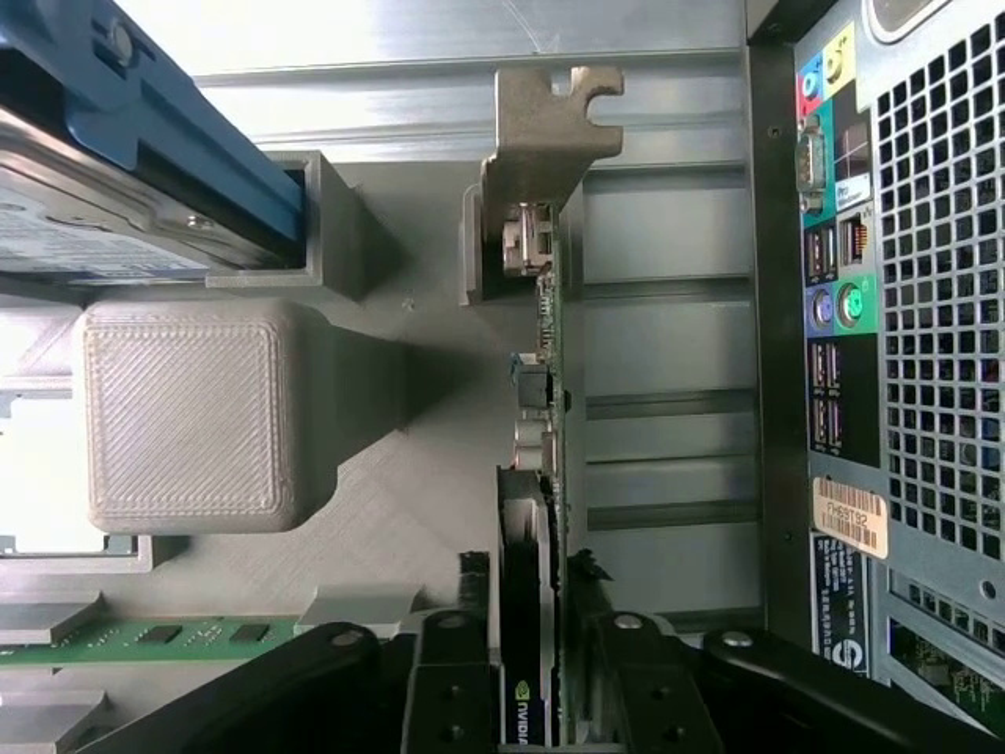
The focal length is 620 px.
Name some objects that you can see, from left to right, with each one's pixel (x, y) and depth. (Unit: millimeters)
- green RAM stick: [168, 640], 197 mm
- gray rounded box: [201, 417], 72 mm

